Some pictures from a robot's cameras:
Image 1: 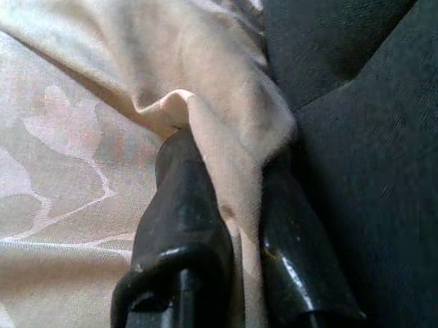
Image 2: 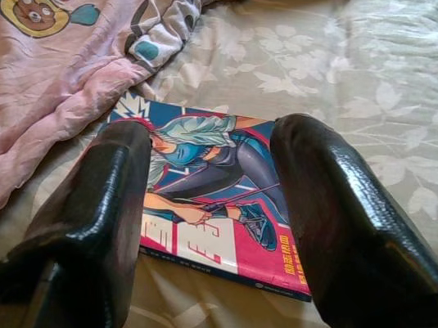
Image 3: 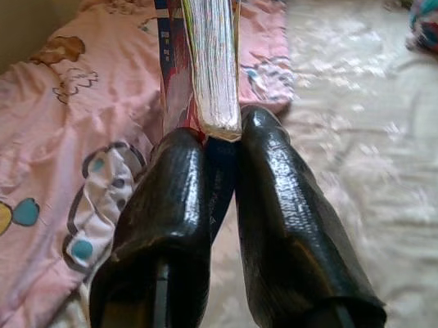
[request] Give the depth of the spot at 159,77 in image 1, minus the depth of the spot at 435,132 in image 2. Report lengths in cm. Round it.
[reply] -23
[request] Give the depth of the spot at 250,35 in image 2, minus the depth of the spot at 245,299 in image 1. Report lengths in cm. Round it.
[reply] 39
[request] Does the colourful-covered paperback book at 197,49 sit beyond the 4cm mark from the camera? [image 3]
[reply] Yes.
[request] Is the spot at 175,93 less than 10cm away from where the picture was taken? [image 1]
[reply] Yes.
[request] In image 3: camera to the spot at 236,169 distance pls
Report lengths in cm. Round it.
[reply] 8
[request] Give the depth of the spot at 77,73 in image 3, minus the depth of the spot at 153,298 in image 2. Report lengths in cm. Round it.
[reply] 50
